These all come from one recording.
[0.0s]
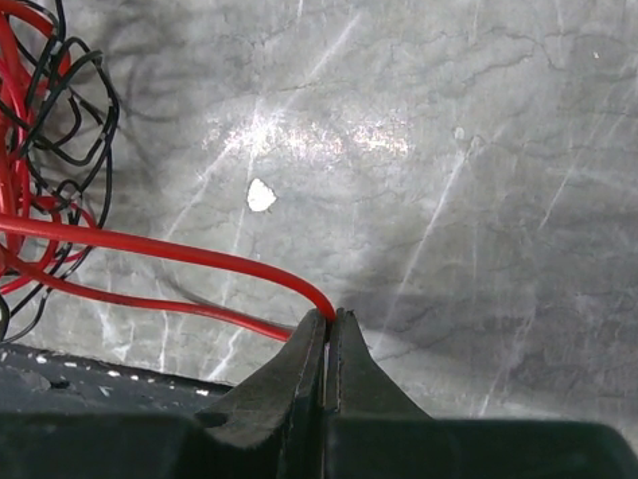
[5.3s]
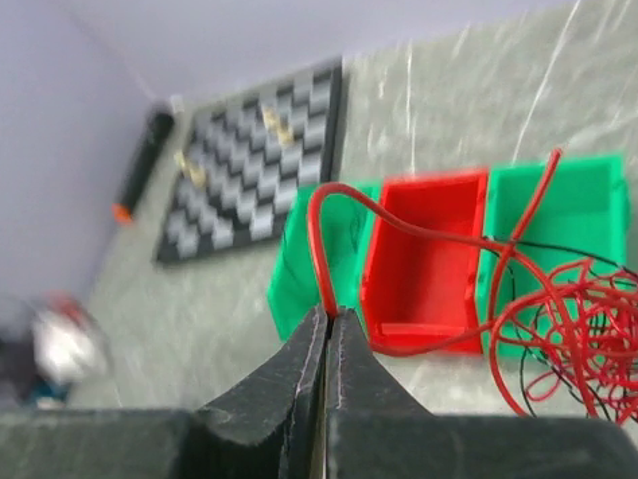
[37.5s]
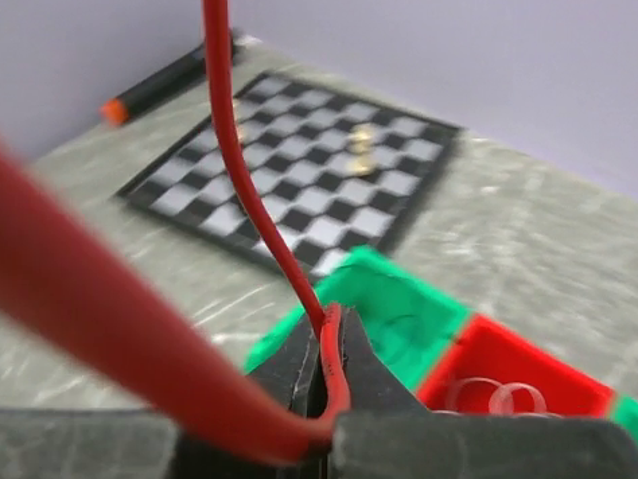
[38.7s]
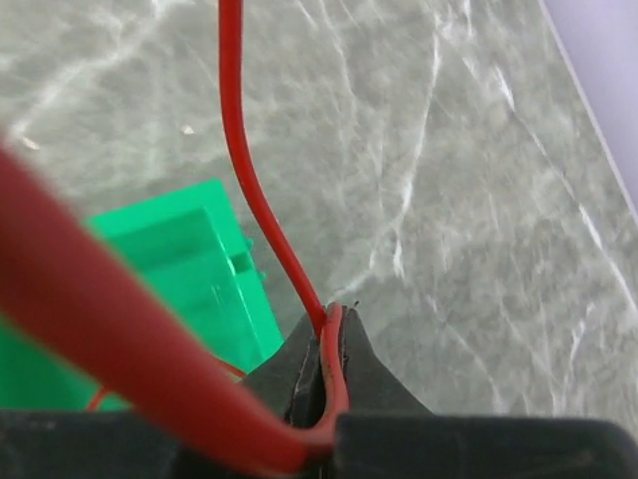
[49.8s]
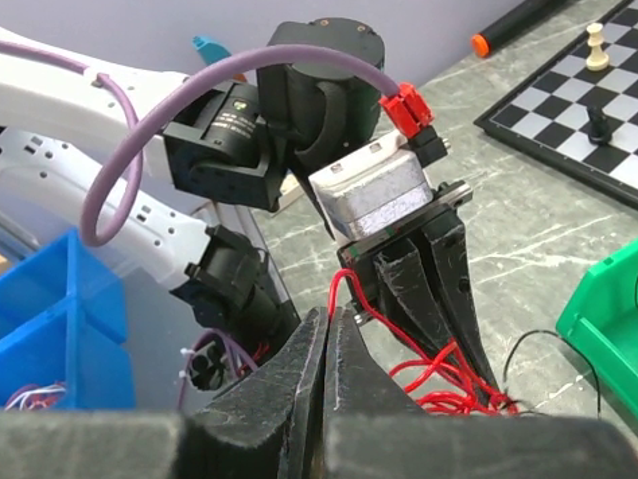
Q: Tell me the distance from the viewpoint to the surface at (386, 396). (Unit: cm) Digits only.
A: 8.4
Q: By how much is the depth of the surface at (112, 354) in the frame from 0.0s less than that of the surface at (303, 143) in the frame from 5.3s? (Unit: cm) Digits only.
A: 58.0
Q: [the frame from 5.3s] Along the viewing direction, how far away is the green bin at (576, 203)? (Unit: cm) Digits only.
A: 51.5
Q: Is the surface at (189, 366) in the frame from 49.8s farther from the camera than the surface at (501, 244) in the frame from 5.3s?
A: Yes.
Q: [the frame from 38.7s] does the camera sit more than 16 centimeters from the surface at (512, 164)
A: Yes.
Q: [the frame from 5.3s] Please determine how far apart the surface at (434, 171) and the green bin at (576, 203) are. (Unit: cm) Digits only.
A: 19.3
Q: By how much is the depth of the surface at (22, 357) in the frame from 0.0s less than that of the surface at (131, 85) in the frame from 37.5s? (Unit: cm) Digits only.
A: 59.6
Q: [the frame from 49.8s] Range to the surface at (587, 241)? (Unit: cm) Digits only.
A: 51.6
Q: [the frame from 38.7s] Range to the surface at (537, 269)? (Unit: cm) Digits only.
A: 33.0
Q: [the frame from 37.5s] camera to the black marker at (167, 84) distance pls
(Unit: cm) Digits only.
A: 78.7
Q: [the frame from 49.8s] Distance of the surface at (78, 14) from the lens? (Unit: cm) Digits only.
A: 63.9
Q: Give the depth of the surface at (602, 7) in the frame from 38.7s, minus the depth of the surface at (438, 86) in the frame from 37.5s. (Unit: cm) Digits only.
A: -35.3
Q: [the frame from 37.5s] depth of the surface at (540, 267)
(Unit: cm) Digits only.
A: 55.5
